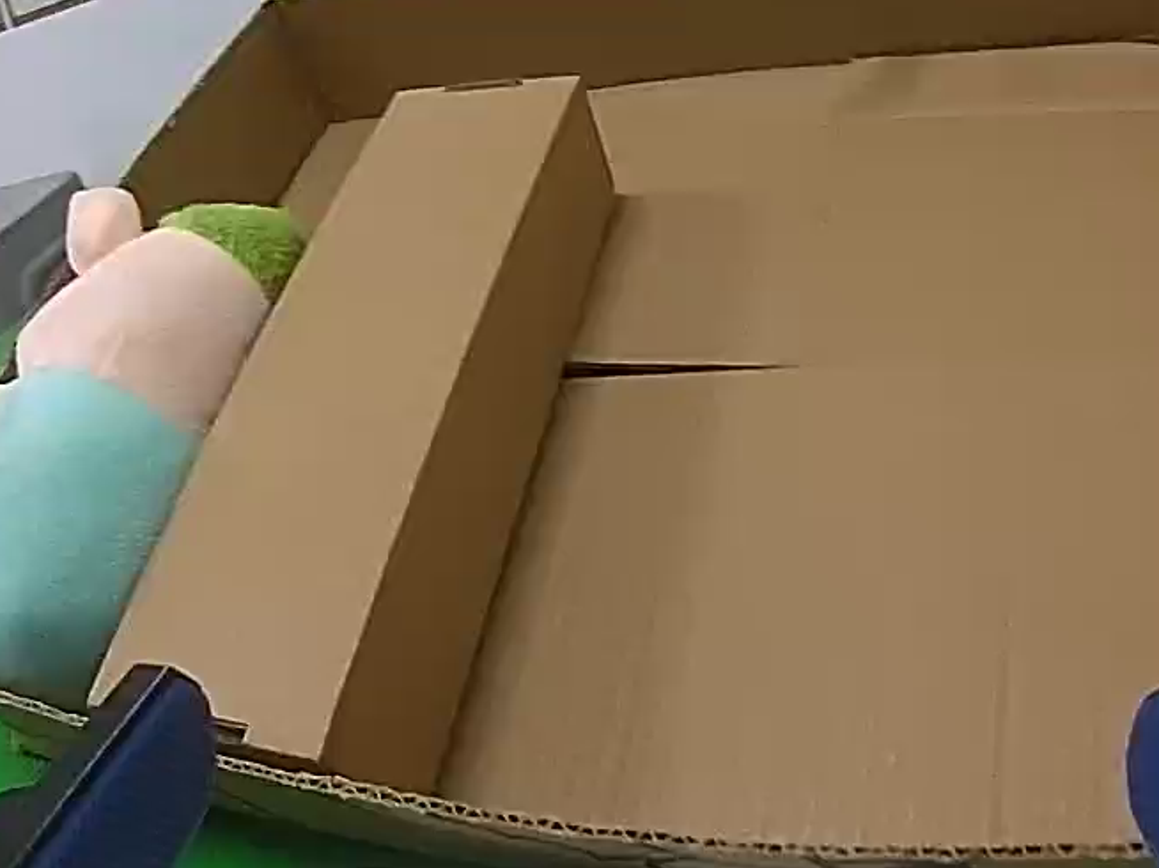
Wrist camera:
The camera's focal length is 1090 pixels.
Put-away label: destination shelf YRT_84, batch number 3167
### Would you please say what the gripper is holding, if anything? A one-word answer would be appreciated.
Nothing

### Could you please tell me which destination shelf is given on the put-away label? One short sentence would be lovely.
The destination shelf is YRT_84.

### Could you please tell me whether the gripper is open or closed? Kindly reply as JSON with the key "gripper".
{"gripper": "open"}

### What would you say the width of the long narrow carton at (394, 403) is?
9.6 cm.

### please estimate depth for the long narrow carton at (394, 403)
29.8 cm.

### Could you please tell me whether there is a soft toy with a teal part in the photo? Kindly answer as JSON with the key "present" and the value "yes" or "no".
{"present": "yes"}

